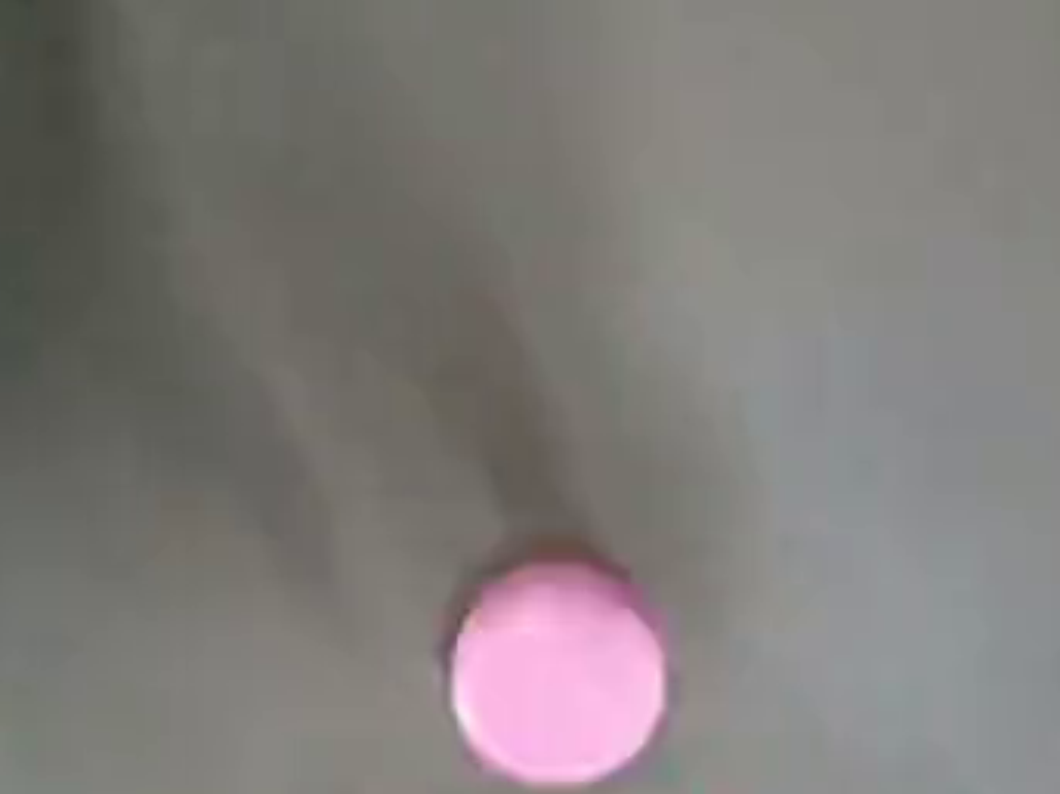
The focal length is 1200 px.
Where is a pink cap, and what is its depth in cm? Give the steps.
Pixel: (557, 650)
Endpoints: (559, 560), (559, 786)
Size in the image = 786 - 560 = 226 px
Physical size ≈ 3.9 cm
Distance = focal length × physical size / size in the image = 1200 × 3.9 / 226 = 20.7 cm
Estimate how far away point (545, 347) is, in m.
0.21
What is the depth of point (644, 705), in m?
0.21
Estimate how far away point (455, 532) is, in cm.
22.0
